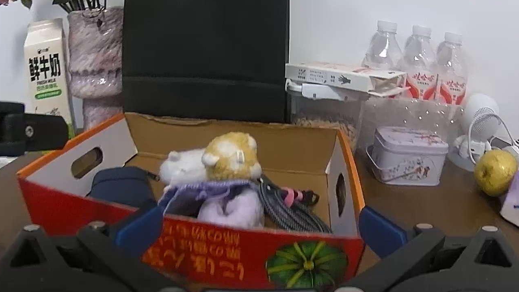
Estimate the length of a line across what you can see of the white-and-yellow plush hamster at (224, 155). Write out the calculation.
True size ≈ 5.5 cm
Opposite edges: (202, 156), (257, 155)
Apparent size = √((257 − 202)² + (156 − 155)²) = 55 px
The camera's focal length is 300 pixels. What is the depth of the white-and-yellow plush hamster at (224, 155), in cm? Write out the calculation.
Distance from the camera = focal length × true size ÷ apparent size = 300 × 5.5 ÷ 55 = 30.0 cm
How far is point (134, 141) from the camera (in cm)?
44.2
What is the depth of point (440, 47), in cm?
43.3
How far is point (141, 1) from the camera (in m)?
0.39
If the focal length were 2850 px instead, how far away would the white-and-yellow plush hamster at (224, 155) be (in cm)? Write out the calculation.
Distance from the camera = focal length × true size ÷ apparent size = 2850 × 5.5 ÷ 55 = 285.0 cm
